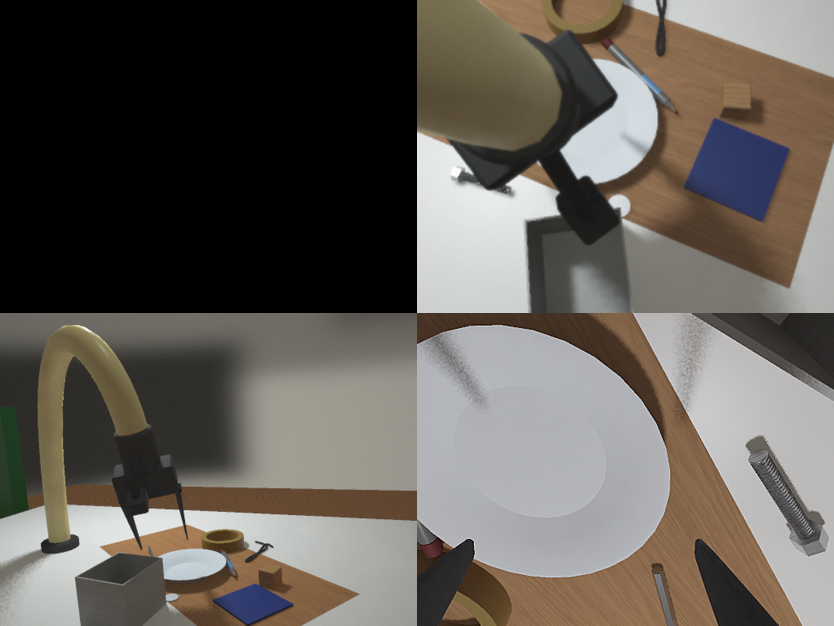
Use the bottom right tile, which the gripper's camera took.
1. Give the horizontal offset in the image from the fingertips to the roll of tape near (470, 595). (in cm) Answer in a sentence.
For the fingers to line up with the roll of tape near (470, 595), the hand should shift 8.3 centimeters to the left.
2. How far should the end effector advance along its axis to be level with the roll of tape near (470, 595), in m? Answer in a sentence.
Depth-wise, along the approach, the roll of tape near (470, 595) lies in front of the fingers by 0.082 meters.
